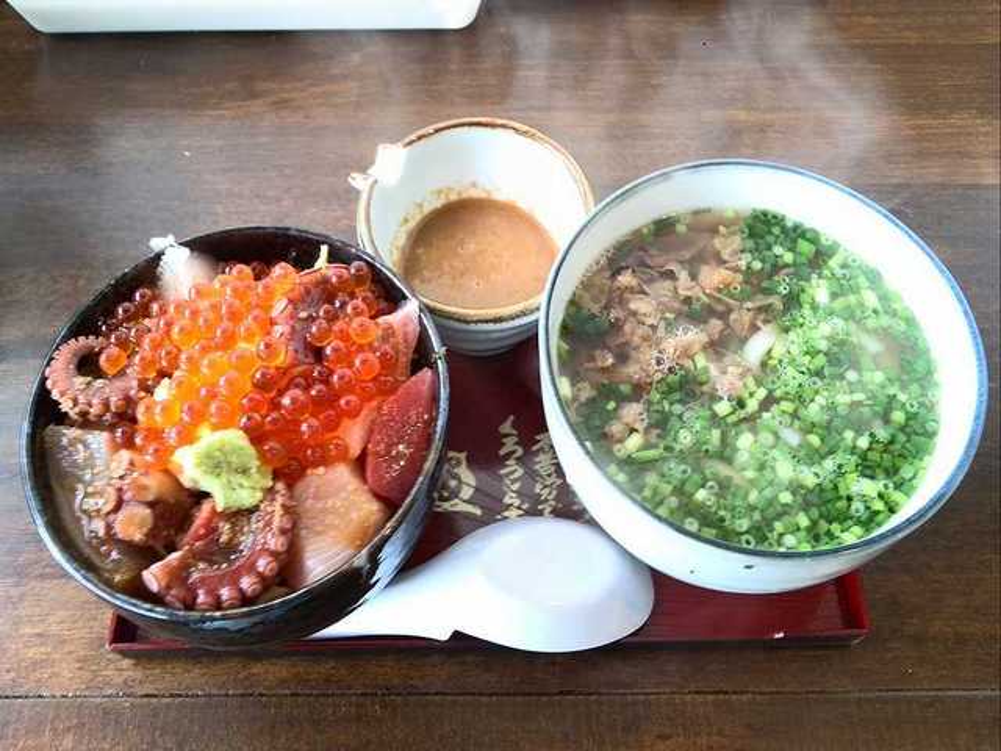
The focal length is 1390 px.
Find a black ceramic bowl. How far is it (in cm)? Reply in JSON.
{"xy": [296, 603], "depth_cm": 46.0}
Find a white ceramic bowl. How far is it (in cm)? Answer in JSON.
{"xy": [862, 241], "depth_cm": 54.0}
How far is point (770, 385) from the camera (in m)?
0.529
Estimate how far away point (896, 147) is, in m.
0.645
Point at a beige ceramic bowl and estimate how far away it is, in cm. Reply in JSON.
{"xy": [470, 174], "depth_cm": 60.9}
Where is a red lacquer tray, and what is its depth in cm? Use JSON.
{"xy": [540, 485], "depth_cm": 55.0}
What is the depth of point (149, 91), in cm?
64.7
